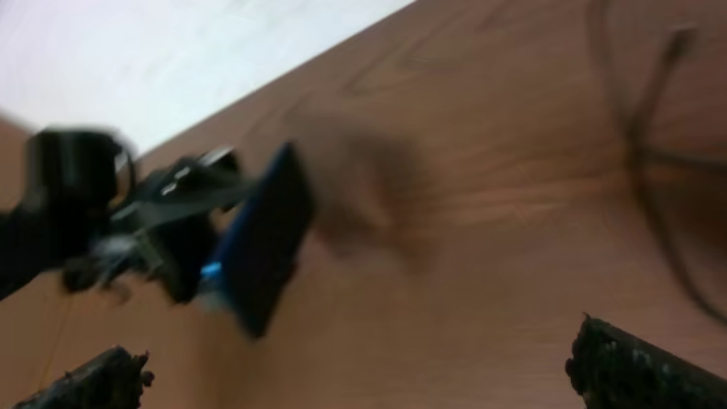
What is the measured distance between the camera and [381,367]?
404 mm

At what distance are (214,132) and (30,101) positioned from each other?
0.412 m

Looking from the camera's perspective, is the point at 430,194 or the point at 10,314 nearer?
the point at 430,194

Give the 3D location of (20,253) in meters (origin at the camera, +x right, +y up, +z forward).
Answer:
(-0.248, -0.036, 0.298)

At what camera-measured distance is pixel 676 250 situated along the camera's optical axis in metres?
0.309

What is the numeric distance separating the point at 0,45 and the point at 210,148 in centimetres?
40.1

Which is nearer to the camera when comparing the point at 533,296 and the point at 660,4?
the point at 533,296

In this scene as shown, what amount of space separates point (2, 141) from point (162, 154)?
1.008ft

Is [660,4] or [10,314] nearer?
[660,4]

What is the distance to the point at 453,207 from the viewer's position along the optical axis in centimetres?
42.6

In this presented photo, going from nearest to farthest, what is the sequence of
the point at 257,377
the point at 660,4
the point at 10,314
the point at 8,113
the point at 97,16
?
the point at 660,4 < the point at 257,377 < the point at 97,16 < the point at 10,314 < the point at 8,113

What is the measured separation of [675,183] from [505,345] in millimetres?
170

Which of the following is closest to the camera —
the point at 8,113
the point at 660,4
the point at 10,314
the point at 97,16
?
the point at 660,4

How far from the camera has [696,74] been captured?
346mm

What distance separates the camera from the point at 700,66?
347 millimetres

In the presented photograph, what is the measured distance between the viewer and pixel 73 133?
0.342 metres

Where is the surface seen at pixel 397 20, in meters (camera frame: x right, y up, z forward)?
(0.045, 0.247, 0.592)

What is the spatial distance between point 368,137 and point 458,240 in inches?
7.42

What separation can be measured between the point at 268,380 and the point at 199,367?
0.435ft

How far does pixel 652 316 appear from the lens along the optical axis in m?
0.302

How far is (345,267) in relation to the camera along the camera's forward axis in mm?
477

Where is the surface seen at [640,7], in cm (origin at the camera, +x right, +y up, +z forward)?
(24.1, 17.2, 39.5)

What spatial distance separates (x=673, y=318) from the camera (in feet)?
0.969
